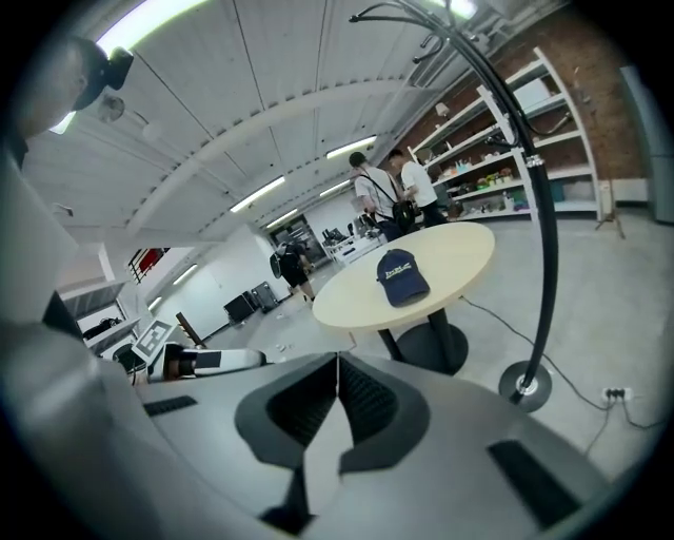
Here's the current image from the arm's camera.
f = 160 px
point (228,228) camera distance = 415 centimeters
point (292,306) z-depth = 411 centimeters
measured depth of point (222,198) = 270 centimeters
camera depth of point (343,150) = 286 centimeters
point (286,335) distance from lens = 256 centimeters
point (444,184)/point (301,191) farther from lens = Point (301,191)
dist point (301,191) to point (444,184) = 424 centimeters
